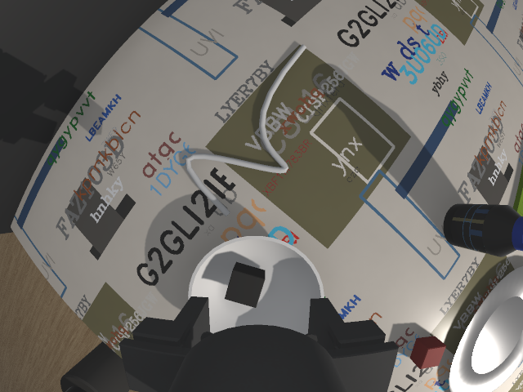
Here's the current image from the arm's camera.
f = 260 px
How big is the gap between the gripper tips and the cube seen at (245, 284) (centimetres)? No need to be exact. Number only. 8
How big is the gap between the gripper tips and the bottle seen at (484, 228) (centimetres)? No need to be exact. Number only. 21
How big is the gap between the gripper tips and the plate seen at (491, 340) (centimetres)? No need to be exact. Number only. 38
